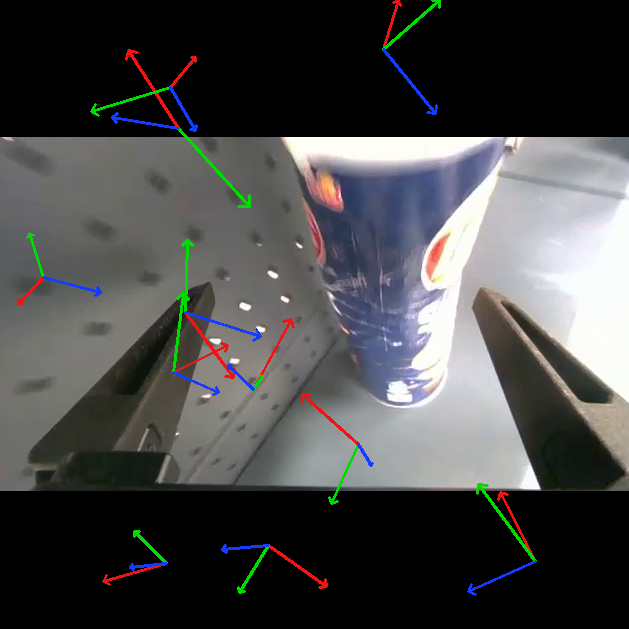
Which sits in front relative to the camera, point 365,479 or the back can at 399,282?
back can at 399,282
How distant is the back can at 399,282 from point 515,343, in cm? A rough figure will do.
4
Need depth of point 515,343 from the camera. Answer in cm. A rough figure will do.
10
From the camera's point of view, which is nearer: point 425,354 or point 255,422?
point 425,354
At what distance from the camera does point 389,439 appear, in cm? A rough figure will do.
23
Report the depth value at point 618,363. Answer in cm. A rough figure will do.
23
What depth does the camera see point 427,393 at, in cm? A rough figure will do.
22
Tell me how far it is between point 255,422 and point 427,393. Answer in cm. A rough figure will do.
12
